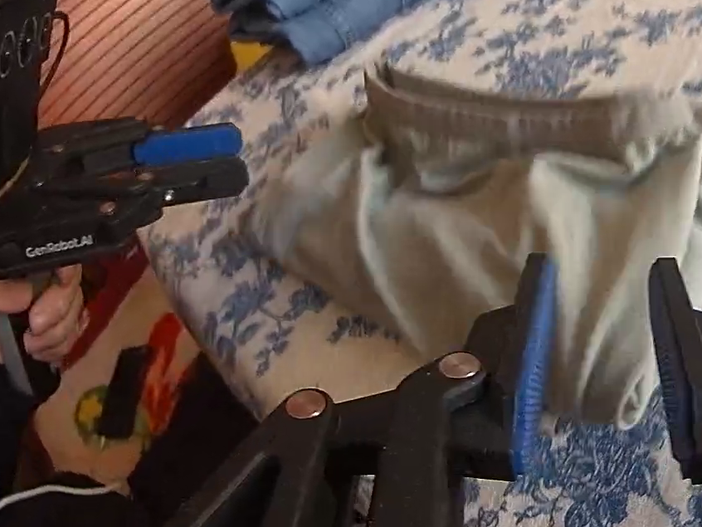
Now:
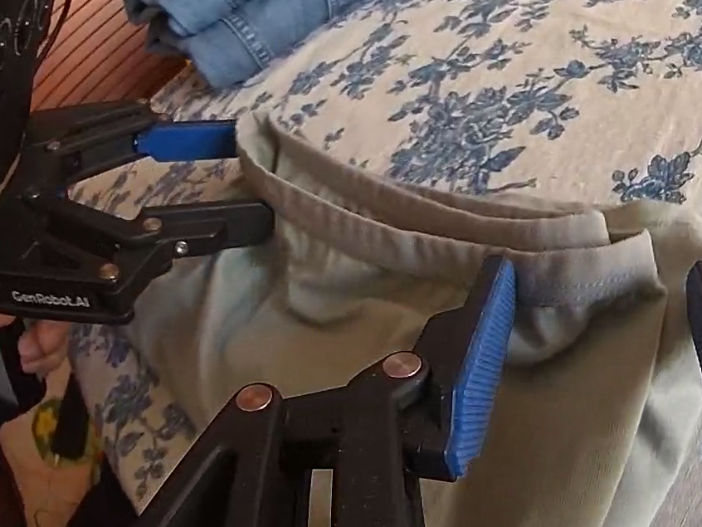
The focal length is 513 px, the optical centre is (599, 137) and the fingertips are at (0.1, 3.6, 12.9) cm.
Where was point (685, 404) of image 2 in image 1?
out of view
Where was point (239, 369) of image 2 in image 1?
[382, 237]
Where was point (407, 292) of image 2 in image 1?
[518, 157]
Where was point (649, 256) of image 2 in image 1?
[691, 114]
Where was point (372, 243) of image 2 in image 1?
[485, 128]
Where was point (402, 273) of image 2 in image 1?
[510, 146]
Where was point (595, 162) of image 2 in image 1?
[643, 86]
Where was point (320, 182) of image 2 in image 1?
[436, 98]
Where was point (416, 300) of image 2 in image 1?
[527, 160]
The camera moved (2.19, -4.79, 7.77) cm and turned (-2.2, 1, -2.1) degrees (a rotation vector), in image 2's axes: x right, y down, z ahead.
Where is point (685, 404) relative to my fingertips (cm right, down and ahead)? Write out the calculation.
In image 1: out of view, so can't triangulate
Depth ≈ 12.3 cm
Right of the camera ≈ 2.3 cm
Down from the camera ≈ 7.2 cm
Offset = (right, down, depth) - fingertips = (2.3, 7.2, 12.3) - (0.1, 3.6, 12.9) = (2.2, 3.6, -0.6) cm
Would closing now pinch that exact spot? no
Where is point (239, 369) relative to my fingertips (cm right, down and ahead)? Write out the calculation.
In image 1: (382, 237)
Lens distortion: too large to triangulate
Depth ≈ 13.5 cm
Right of the camera ≈ -12.8 cm
Down from the camera ≈ 8.3 cm
Offset = (right, down, depth) - fingertips = (-12.8, 8.3, 13.5) - (0.1, 3.6, 12.9) = (-12.9, 4.7, 0.6) cm
Would closing now pinch that exact spot? no
